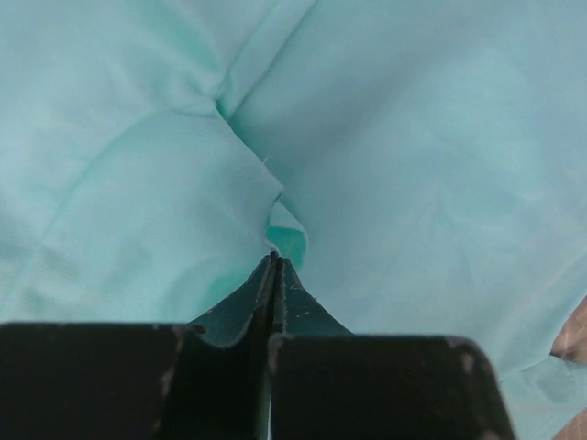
* **the surface at 120,160 depth value:** 150 mm
* **range to the surface at 154,236:** 158 mm
* **estimated depth of the surface at 437,75:** 174 mm
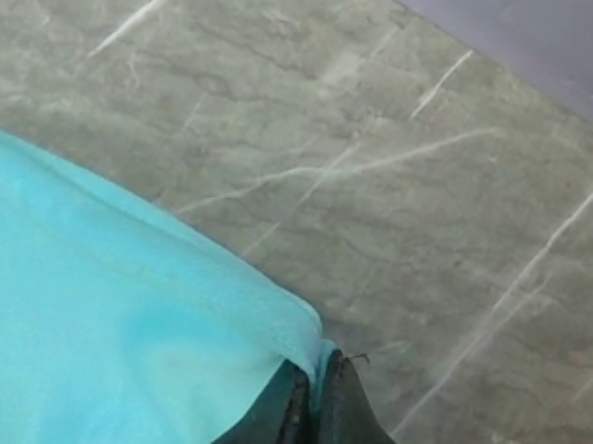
* **the surface at 8,68 depth value:** 224 mm
* **range to the surface at 330,136:** 238 mm
* **estimated depth of the surface at 44,358:** 209 mm
